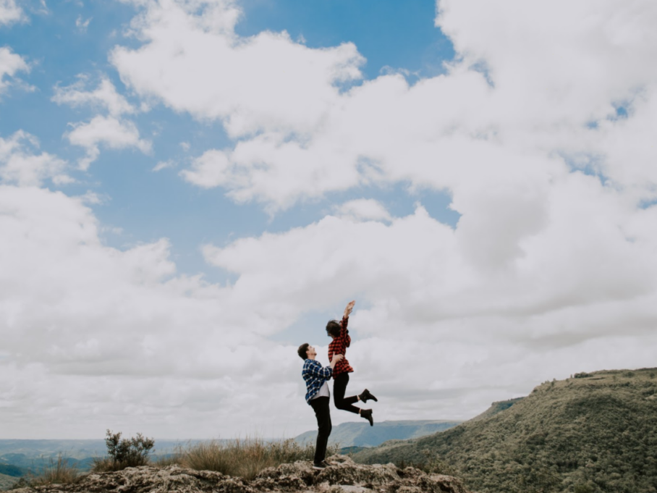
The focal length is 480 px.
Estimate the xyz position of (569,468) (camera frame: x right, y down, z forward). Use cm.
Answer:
(3494, 3257, 6845)

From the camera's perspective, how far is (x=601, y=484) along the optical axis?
63054 millimetres

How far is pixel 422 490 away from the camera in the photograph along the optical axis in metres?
7.81

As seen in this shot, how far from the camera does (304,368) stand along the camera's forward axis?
8048mm

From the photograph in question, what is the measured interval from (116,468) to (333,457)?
448cm

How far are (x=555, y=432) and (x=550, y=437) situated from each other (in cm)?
183

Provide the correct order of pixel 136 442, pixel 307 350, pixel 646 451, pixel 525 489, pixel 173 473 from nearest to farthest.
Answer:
pixel 173 473 → pixel 307 350 → pixel 136 442 → pixel 525 489 → pixel 646 451

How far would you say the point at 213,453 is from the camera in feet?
30.7

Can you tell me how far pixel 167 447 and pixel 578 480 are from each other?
226 ft

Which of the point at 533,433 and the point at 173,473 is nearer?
the point at 173,473

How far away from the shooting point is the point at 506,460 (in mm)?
69265

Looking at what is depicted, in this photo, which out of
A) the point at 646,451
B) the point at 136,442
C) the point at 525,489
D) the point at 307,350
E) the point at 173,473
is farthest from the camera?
the point at 646,451

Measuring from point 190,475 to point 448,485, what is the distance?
14.8 ft

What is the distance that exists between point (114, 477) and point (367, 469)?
13.2 feet

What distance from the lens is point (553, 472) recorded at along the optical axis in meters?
66.3

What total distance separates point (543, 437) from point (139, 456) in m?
82.5

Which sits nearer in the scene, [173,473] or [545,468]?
[173,473]

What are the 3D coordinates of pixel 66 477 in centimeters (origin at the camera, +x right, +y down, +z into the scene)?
(-471, 421, 861)

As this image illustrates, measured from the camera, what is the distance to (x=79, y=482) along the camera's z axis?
278 inches

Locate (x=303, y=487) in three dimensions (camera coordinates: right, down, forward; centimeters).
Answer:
(-38, 369, 718)

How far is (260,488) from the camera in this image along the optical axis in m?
7.00

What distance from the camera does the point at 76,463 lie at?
9.65 meters

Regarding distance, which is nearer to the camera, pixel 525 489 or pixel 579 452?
pixel 525 489
